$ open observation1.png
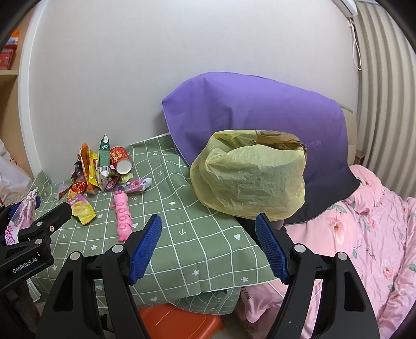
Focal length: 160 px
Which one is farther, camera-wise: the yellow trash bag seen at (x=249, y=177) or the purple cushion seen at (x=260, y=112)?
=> The purple cushion
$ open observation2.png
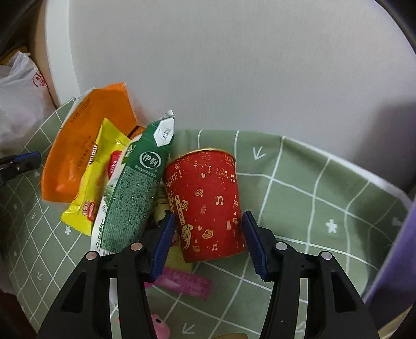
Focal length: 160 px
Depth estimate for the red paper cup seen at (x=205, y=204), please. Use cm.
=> 11.0 cm
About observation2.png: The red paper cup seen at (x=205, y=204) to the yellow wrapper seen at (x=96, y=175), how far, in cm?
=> 11.0 cm
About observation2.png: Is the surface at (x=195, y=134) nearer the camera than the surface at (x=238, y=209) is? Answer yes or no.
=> No
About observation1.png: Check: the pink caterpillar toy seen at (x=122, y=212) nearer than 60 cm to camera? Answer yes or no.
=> Yes
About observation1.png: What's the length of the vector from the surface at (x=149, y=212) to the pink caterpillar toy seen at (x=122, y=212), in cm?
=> 6.2 cm
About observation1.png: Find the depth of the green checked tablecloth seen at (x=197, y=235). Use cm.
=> 28.1 cm
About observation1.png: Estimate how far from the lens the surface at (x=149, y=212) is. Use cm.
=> 33.6 cm
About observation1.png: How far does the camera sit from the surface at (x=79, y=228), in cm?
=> 27.3 cm
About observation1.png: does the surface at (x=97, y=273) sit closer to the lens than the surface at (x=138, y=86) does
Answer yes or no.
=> Yes
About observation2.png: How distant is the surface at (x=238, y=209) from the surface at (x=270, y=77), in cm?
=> 11.3 cm
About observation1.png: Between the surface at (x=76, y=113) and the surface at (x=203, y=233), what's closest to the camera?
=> The surface at (x=203, y=233)
